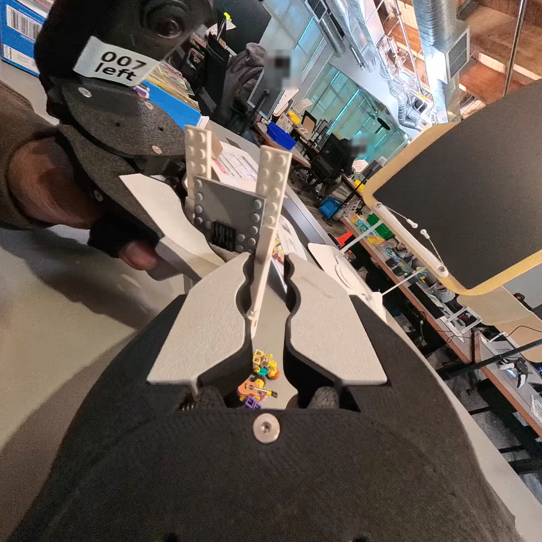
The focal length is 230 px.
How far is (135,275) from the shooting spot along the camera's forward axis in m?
0.227

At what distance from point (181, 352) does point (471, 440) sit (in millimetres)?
605

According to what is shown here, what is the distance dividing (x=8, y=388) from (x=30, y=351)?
0.022m

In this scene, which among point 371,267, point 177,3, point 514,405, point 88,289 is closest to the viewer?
point 177,3

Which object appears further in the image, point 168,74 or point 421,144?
point 421,144

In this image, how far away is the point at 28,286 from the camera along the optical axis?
0.556ft

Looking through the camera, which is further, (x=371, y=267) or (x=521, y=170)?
(x=371, y=267)

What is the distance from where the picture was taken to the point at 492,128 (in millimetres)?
467

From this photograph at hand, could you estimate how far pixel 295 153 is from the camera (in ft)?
8.731

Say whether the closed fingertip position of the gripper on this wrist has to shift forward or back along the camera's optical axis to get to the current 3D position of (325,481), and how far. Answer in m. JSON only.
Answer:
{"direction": "back", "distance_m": 0.102}

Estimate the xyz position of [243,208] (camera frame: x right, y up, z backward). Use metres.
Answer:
(-0.016, 0.036, -0.129)

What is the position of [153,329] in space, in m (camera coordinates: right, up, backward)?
(-0.041, -0.020, -0.079)

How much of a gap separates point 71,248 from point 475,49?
5575 mm

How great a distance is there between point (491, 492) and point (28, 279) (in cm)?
65.5

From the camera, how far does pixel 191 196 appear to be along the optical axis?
0.468ft

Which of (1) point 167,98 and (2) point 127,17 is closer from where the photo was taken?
(2) point 127,17

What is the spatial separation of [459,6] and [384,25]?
6.222ft

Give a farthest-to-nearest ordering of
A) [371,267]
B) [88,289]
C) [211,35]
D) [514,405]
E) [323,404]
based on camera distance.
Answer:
[211,35]
[371,267]
[514,405]
[88,289]
[323,404]

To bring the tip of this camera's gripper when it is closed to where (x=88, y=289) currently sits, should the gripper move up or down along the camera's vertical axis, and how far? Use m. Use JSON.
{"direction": "down", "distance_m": 0.024}

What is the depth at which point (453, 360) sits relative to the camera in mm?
1803

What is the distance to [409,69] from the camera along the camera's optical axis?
15.995 feet

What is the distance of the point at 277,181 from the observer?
0.370 ft

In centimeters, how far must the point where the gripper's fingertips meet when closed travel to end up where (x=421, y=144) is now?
57.3

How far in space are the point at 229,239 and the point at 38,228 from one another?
161mm

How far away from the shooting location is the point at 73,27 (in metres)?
0.112

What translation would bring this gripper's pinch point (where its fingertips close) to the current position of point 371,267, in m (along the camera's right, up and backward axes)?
(0.788, 0.019, -1.645)

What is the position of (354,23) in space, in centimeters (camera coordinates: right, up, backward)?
(179.1, 531.2, -488.2)
